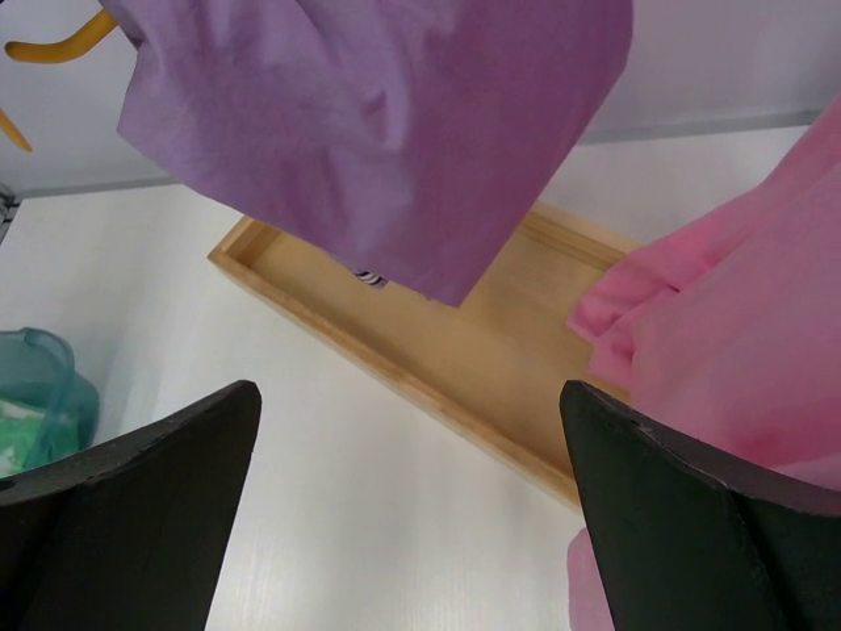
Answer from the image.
Someone wants to drag the pink garment seen at (x=714, y=322) to the tray seen at (x=489, y=362). Do they drag it right or left in the picture? Left
Could you check if the purple cloth seen at (x=392, y=132) is to the left or right of the pink garment seen at (x=714, y=322) in this image? Left
If the purple cloth seen at (x=392, y=132) stays put, does the tray seen at (x=489, y=362) need a nudge closer to the camera or farther from the camera to meet it? Closer
Would a 50 mm advance along the gripper axis move the fingertips beyond the level of the pink garment seen at (x=714, y=322)? No
To get the tray seen at (x=489, y=362) to the purple cloth seen at (x=392, y=132), which way does it have to go in the frame: down or up? Up
